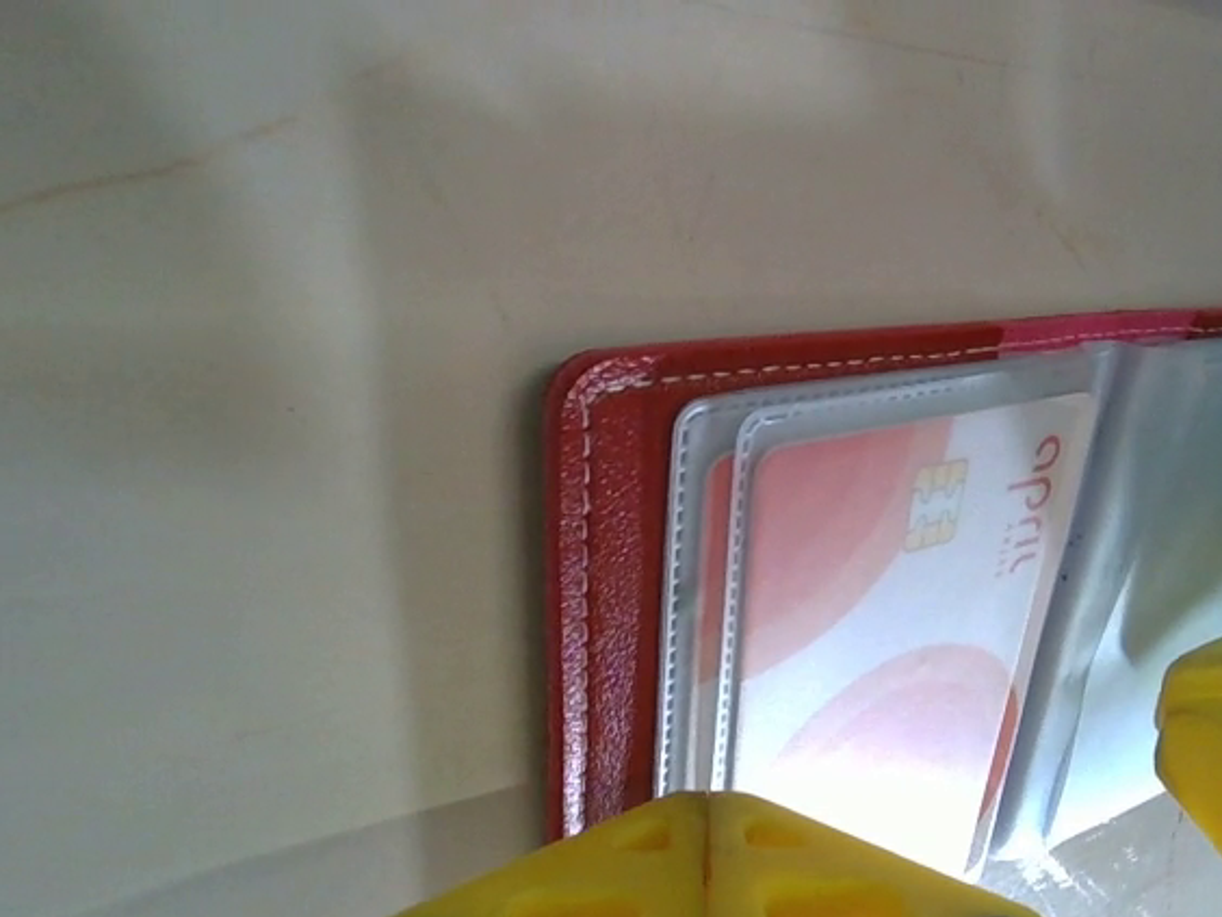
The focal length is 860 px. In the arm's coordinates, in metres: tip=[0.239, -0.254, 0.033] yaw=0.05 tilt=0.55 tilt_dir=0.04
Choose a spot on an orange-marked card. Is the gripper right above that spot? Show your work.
Orange-marked card: at (902, 547)
Where the gripper would land: (661, 778)
Gap right in the picture ~ 0.035 m
Gap up in the picture ~ 0.021 m
Picture right, in the arm's axes = (cos(yaw), sin(yaw)) = (cos(0.05), sin(0.05)) = (0.999, 0.050)
Picture up, in the arm's axes = (-sin(yaw), cos(yaw)) = (-0.050, 0.999)
Move = gap right * picture right + gap up * picture up = 0.035 * (0.999, 0.050) + 0.021 * (-0.050, 0.999) = (0.034, 0.023) m
Target = tip + move = (0.239, -0.254) + (0.034, 0.023) = (0.273, -0.231) m
Length of the move = sqrt(0.034**2 + 0.023**2) = 0.041 m
Lined up (within 0.02 m)? 0.041 >= 0.02, so no
